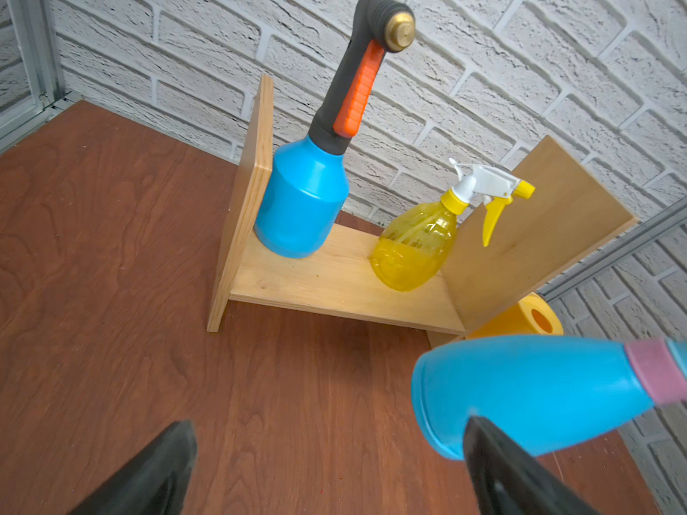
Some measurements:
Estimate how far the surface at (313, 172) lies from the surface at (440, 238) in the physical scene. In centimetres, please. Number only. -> 17.9
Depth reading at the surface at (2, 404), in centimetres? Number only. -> 22.2
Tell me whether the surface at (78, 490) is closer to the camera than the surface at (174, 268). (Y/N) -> Y.
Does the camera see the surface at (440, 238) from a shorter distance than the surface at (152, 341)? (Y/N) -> N.
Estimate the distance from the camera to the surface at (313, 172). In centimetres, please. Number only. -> 28.6
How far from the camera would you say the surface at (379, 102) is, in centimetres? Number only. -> 51.1
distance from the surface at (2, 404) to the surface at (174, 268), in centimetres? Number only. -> 18.3
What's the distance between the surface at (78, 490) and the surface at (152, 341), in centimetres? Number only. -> 12.3
